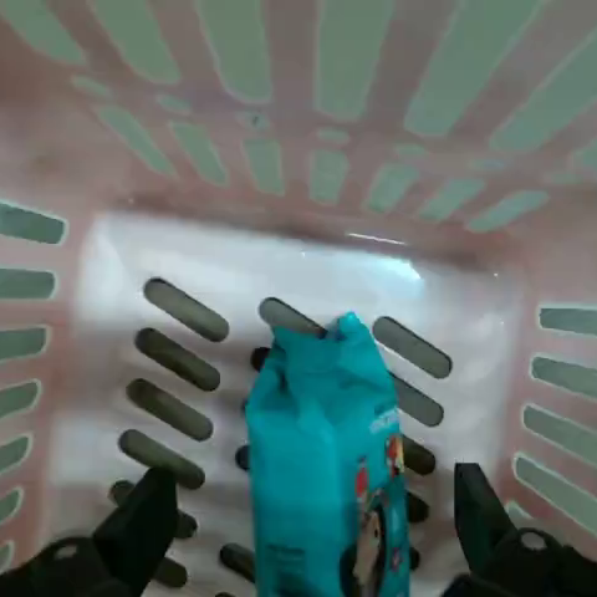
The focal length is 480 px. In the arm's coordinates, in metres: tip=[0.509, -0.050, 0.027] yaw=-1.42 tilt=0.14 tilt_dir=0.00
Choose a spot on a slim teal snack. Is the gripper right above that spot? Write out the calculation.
Slim teal snack: pixel (319, 479)
Where the gripper would land: (319, 469)
Offset right in the image ≈ 0.001 m
Offset up in the image ≈ 0.007 m, ignoring height (the point only appears below the landing spot because of the viewpoint)
Image right, in the arm's axes = (cos(yaw), sin(yaw)) = (cos(-1.42), sin(-1.42)) = (0.150, -0.989)
Image up, in the arm's axes = (-sin(yaw), cos(yaw)) = (0.989, 0.150)
Move = offset right × image right + offset up × image up = 0.001 × (0.150, -0.989) + 0.007 × (0.989, 0.150) = (0.007, 0.000) m
New position = tip + move = (0.509, -0.050) + (0.007, 0.000) = (0.516, -0.050) m
Length of the move = √(0.007² + 0.000²) = 0.007 m
Lined up (within 0.02 m)? 0.007 < 0.02, so yes
